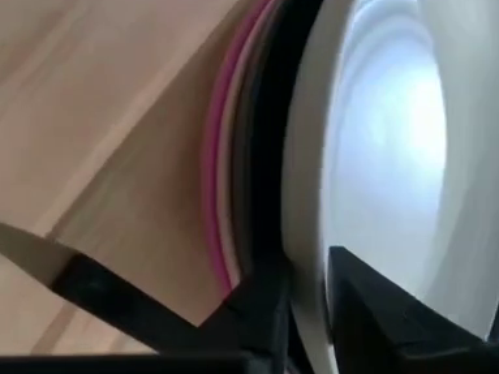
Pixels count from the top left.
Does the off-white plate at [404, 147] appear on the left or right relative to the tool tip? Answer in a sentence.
Horizontally, the off-white plate at [404, 147] is offset from the gripper to the right.
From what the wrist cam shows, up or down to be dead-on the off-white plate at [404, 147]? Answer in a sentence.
Going by the hand-eye camera, the hand must shift toward the off-white plate at [404, 147] up.
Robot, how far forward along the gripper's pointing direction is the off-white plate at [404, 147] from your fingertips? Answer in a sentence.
Ignoring sideways offset, the off-white plate at [404, 147] is ahead of the fingertips along the approach axis by 7.4 centimetres.
